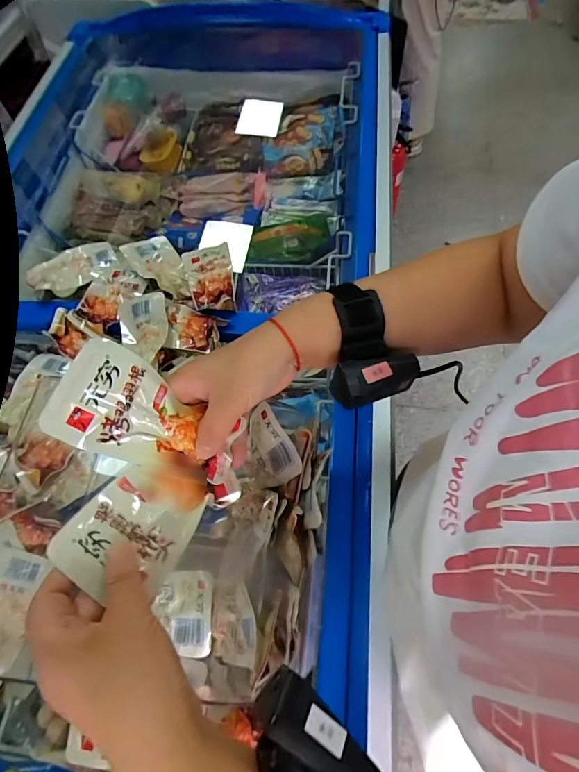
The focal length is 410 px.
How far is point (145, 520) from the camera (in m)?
0.29
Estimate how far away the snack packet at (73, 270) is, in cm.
62.8
